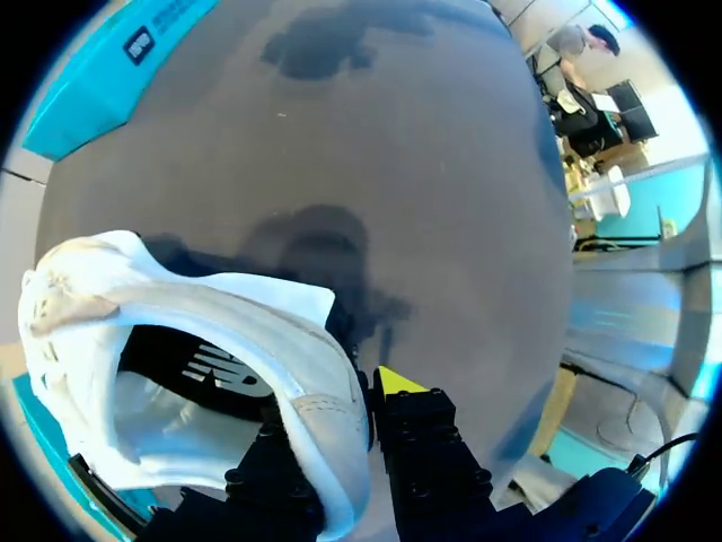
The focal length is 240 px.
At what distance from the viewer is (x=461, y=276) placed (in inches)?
8.38

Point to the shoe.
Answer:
(214, 316)

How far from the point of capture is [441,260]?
20.9 cm

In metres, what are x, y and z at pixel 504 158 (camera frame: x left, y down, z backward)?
(-0.175, -0.141, -0.222)

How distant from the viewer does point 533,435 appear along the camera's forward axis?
0.245 meters

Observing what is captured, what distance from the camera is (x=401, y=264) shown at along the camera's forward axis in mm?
203

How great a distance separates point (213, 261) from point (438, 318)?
8.14 inches

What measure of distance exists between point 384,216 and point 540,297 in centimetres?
22.1

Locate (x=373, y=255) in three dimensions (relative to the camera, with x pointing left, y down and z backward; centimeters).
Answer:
(-1.2, -1.7, -19.9)

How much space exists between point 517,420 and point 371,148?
1.263 feet

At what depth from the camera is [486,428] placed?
0.226 metres

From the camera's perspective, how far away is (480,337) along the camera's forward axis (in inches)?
8.59

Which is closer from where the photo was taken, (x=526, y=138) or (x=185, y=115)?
(x=185, y=115)

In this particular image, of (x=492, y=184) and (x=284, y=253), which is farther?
(x=492, y=184)

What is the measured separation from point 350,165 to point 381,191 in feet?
0.120

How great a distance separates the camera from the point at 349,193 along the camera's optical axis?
195 mm

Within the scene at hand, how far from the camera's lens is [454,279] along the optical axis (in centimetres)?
21.2
